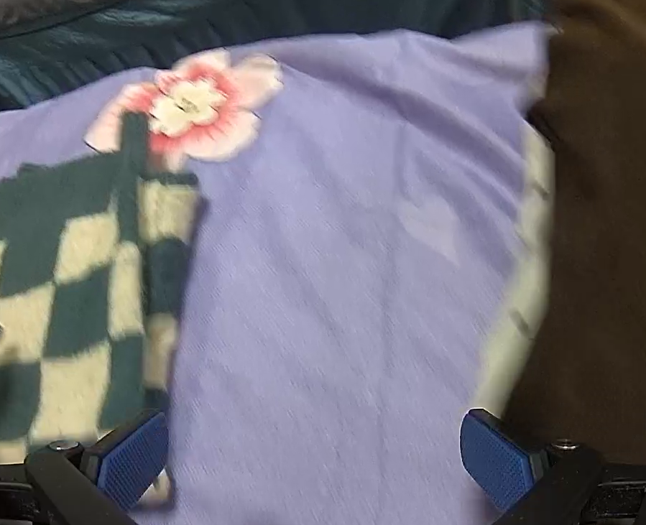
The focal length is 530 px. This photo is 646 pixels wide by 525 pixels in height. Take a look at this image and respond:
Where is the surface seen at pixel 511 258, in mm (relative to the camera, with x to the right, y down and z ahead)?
(89, -2, 244)

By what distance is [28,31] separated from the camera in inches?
39.53

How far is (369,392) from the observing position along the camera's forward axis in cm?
23.0

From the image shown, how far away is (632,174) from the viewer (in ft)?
0.427

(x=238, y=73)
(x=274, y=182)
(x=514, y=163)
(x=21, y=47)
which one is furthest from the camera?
(x=21, y=47)

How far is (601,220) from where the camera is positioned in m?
0.131

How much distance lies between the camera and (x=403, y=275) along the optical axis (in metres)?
0.258

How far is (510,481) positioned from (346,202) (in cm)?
21.3

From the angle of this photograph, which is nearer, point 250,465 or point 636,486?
point 636,486

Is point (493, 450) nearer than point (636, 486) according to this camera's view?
No

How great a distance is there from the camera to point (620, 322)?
12.5cm

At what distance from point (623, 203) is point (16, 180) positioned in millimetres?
400

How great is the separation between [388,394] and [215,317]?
102 millimetres

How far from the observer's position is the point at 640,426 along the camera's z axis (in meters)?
0.117

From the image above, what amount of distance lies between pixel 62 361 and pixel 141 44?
34.14 inches

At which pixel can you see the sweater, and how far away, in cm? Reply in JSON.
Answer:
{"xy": [25, 294], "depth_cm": 28.3}

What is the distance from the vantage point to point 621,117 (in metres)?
0.135

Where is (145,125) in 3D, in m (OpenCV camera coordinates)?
(-0.117, -0.092, 0.336)
